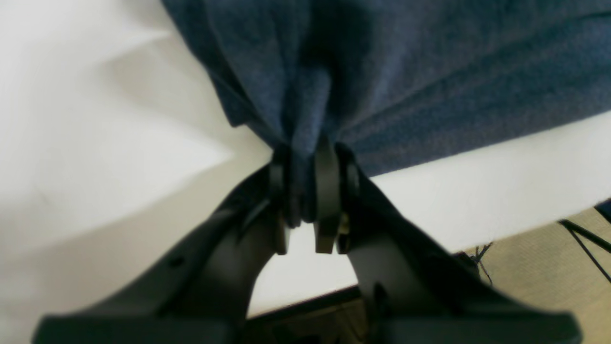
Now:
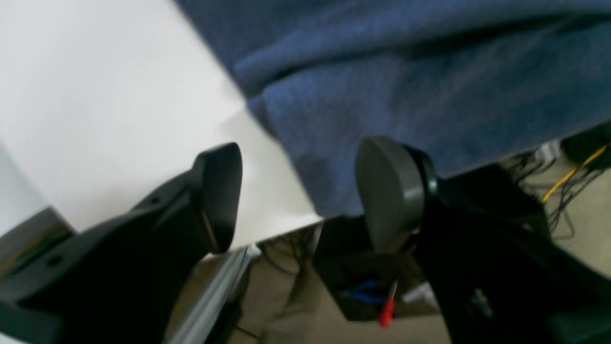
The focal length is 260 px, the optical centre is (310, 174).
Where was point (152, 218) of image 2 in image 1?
on the gripper
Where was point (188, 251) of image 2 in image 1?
on the gripper
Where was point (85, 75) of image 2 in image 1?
out of view
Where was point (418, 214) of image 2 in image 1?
on the gripper
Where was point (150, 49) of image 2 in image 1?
out of view
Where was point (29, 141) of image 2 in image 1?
out of view
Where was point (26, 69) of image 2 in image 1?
out of view
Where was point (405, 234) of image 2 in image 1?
on the gripper
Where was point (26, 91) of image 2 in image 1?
out of view
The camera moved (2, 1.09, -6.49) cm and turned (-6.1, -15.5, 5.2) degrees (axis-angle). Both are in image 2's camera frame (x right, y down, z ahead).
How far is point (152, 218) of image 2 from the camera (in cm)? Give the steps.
Same point in image 1: it moves with the camera, so can't triangulate
Depth ≈ 7.0 cm
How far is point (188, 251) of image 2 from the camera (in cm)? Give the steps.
Same point in image 1: it moves with the camera, so can't triangulate
Depth ≈ 8.3 cm
